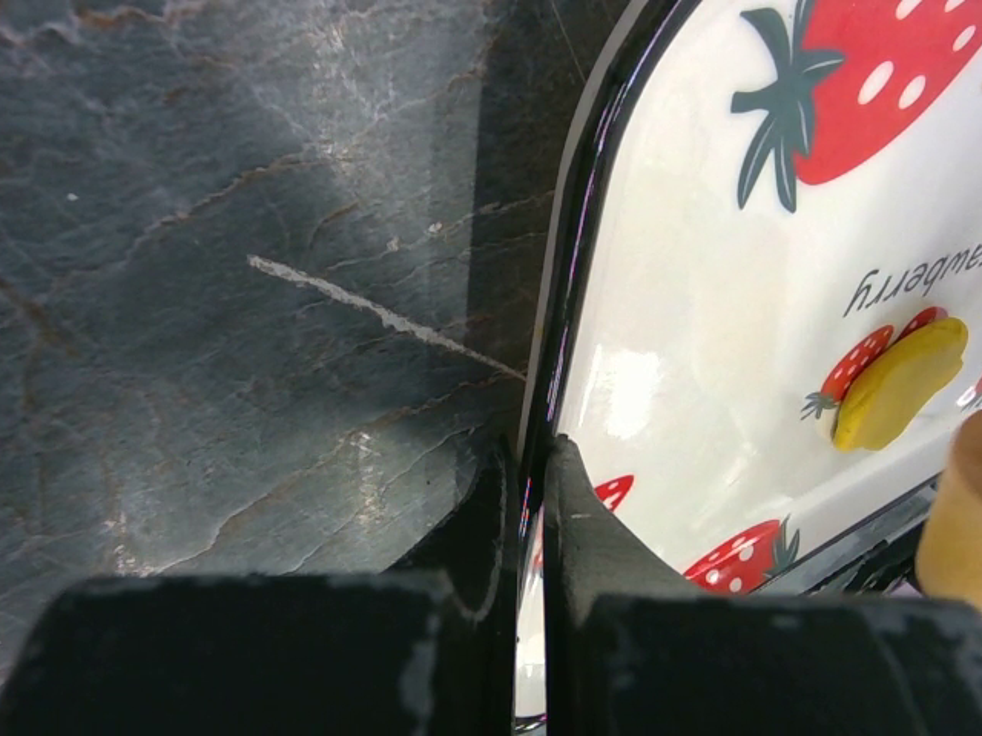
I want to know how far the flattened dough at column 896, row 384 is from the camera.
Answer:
25 cm.
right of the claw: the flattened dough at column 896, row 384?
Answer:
Yes.
